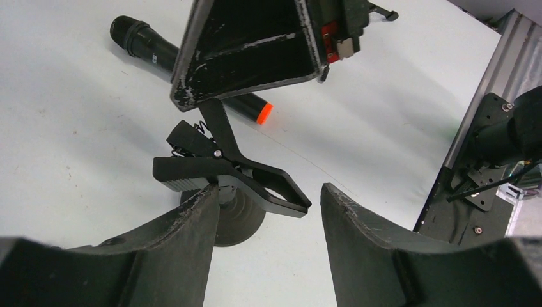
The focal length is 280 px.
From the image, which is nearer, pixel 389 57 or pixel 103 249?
pixel 103 249

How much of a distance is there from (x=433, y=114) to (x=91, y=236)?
1.707 feet

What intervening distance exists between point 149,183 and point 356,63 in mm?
362

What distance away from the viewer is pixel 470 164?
41.6 cm

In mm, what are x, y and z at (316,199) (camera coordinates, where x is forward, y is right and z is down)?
(380, 60, 64)

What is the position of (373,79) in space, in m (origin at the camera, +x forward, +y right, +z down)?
(0.446, 0.164, -0.120)

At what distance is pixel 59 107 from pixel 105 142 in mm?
79

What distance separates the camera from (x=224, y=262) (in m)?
0.341

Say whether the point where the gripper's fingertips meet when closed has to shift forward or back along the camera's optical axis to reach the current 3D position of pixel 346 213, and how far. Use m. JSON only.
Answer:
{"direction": "back", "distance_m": 0.053}

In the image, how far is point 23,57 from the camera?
37.5cm

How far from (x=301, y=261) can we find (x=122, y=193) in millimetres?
245

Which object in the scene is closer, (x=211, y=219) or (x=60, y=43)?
(x=211, y=219)

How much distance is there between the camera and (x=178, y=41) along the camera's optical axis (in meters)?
0.414

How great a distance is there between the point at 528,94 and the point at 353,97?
0.695 ft

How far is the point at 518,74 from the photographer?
1.609 feet

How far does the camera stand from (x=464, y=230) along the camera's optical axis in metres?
0.394

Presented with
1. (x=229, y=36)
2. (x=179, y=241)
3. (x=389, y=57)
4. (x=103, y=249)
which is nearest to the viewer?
(x=103, y=249)

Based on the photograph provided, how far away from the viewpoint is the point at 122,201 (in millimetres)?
343

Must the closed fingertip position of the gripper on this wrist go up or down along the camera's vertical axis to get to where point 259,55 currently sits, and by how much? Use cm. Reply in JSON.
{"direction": "up", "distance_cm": 6.6}

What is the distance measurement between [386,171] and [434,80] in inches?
7.57

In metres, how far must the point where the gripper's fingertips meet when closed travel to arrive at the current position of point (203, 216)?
0.047

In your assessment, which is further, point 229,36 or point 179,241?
point 229,36

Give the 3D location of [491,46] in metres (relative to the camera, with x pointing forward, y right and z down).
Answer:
(0.502, 0.404, -0.198)

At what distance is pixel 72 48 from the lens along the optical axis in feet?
1.275

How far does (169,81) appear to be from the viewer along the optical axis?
39.6 cm

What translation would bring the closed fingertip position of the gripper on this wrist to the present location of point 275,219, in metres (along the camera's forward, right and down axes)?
(0.215, 0.004, 0.067)

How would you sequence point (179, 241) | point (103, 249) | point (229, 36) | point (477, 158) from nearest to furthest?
1. point (103, 249)
2. point (179, 241)
3. point (229, 36)
4. point (477, 158)
